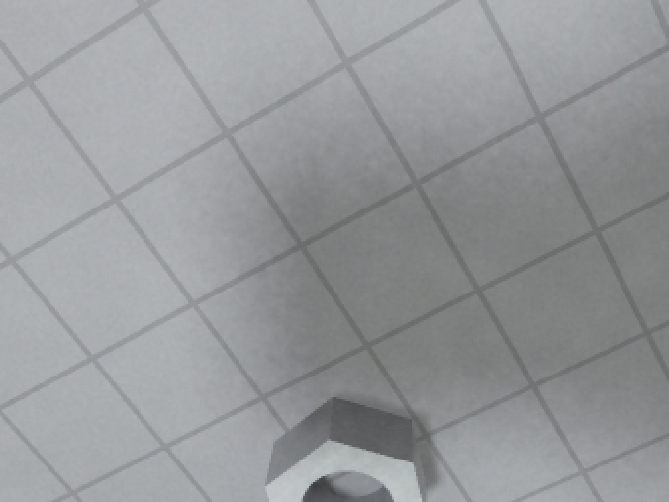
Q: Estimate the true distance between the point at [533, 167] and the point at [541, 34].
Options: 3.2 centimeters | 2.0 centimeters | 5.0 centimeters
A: 2.0 centimeters
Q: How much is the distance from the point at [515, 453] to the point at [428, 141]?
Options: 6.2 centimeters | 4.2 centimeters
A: 6.2 centimeters
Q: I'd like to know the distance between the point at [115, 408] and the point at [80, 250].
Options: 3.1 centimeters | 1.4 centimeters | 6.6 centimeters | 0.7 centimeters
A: 3.1 centimeters
